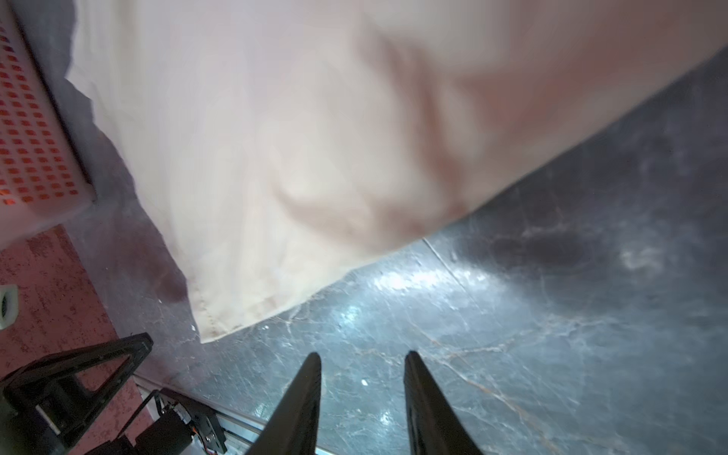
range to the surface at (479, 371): 5 inches
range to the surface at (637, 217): 3 inches
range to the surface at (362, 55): 5 inches
